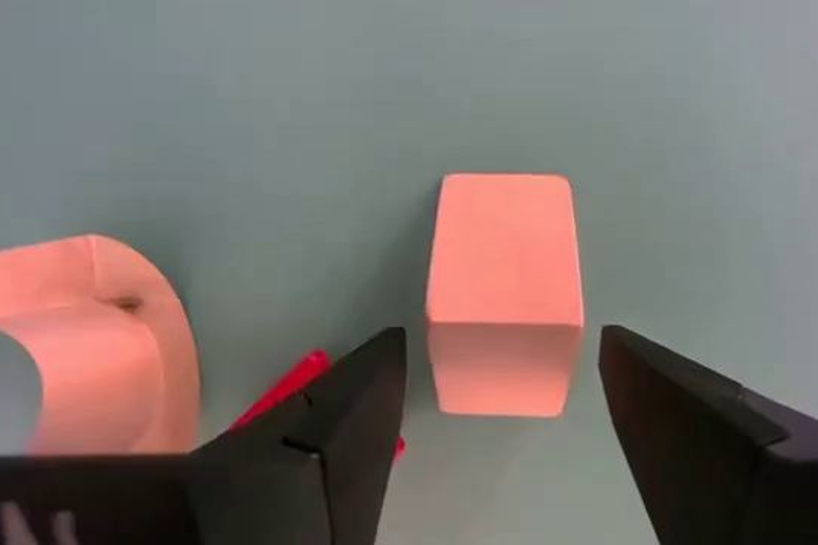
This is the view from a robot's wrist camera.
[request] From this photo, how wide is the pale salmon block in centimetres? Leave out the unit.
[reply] 2.8
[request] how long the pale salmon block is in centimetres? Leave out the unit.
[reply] 5.2
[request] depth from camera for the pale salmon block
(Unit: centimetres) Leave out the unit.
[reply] 8.6
